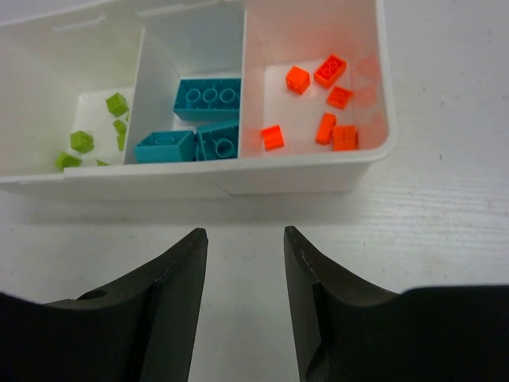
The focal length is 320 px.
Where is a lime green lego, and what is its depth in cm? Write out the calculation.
Position in the image: (82, 142)
Endpoints: (81, 130), (81, 153)
Size in the image = 153 - 130 = 23 px
True size ≈ 2.2 cm
Distance from the camera = focal length × true size / size in the image = 320 × 2.2 / 23 = 30.6 cm
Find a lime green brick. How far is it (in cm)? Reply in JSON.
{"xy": [66, 159], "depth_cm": 30.4}
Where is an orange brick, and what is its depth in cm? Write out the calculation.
Position in the image: (324, 135)
Endpoints: (321, 144), (331, 114)
Size in the image = √((331 - 321)² + (144 - 114)²) = 32 px
True size ≈ 2.6 cm
Distance from the camera = focal length × true size / size in the image = 320 × 2.6 / 32 = 26.0 cm
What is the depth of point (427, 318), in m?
0.031
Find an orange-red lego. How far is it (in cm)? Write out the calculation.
Position in the image: (297, 77)
Endpoints: (286, 74), (308, 85)
Size in the image = √((308 - 286)² + (85 - 74)²) = 25 px
True size ≈ 2.1 cm
Distance from the camera = focal length × true size / size in the image = 320 × 2.1 / 25 = 26.9 cm
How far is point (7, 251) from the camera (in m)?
0.312
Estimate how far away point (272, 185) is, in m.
0.218
